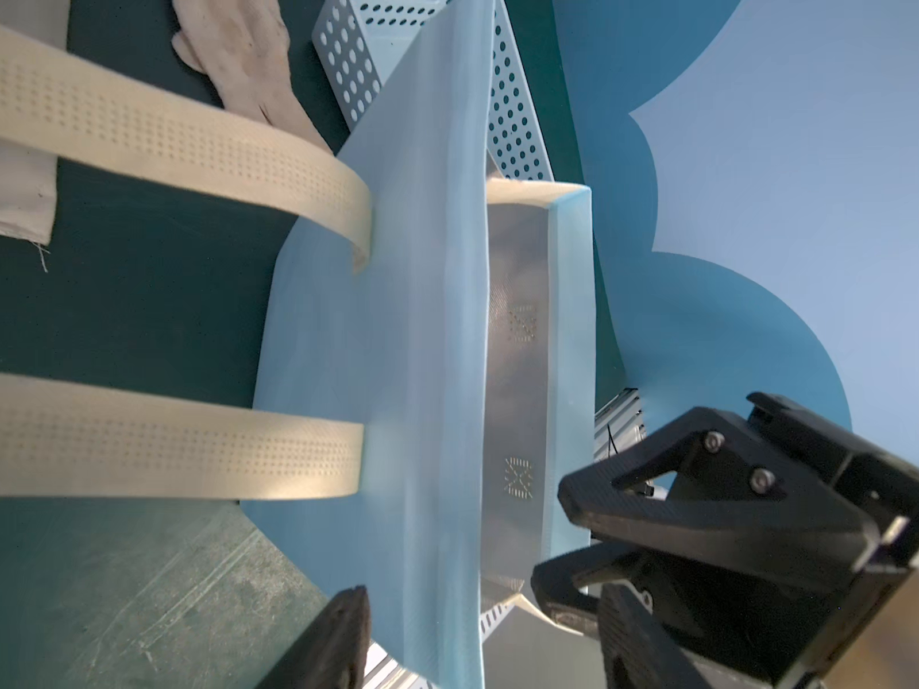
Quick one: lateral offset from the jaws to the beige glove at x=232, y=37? Left 7.9 in.
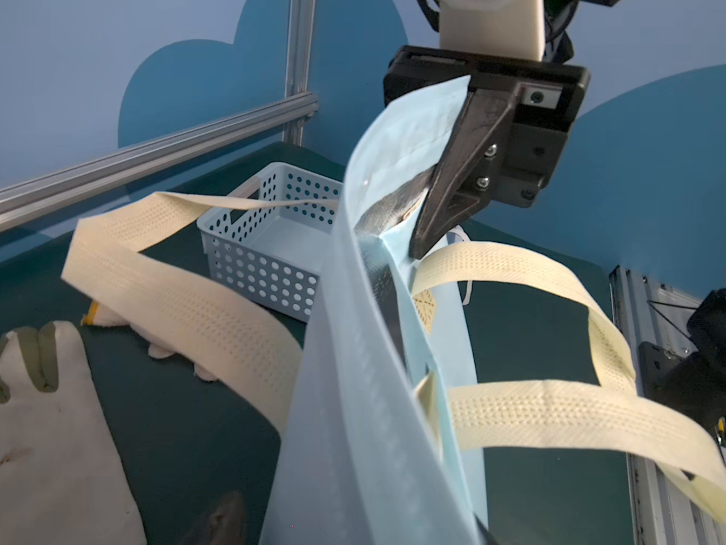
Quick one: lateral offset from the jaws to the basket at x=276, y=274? Left 2.8 in.
